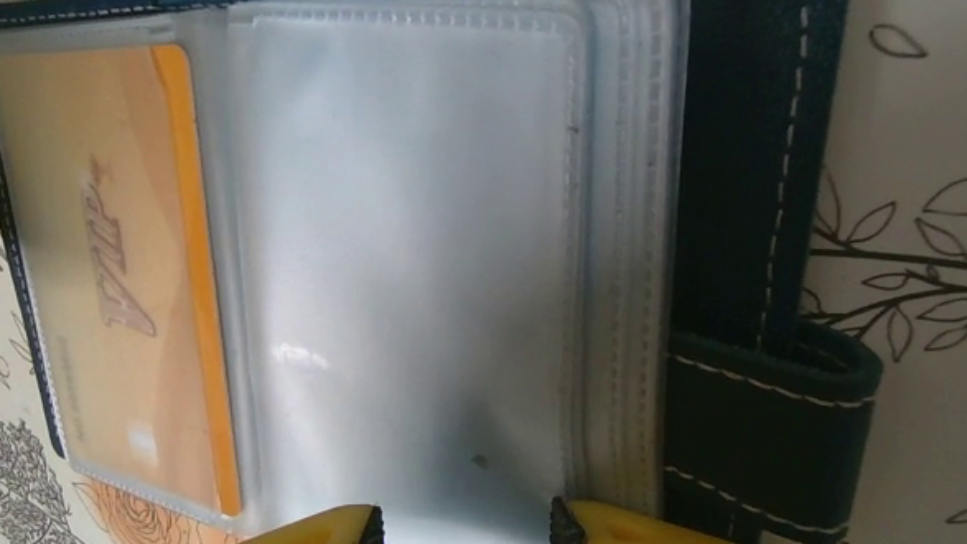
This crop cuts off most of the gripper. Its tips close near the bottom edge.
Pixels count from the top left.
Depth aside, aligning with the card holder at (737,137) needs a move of 0.029 m right and 0.057 m up.
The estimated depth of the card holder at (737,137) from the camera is 0.070 m.
